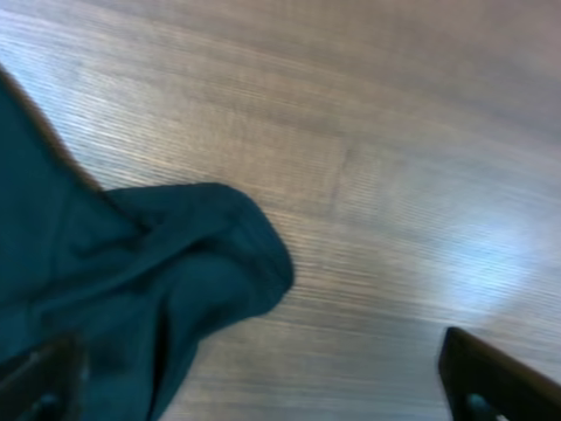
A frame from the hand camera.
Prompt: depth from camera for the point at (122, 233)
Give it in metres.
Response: It's roughly 0.205 metres from the lens.

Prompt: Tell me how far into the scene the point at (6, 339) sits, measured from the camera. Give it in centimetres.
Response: Depth: 18.4 centimetres.

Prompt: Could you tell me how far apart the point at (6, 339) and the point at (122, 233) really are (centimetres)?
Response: Around 7.6 centimetres.

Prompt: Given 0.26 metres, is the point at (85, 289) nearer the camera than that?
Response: Yes

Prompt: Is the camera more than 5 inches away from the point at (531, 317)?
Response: Yes

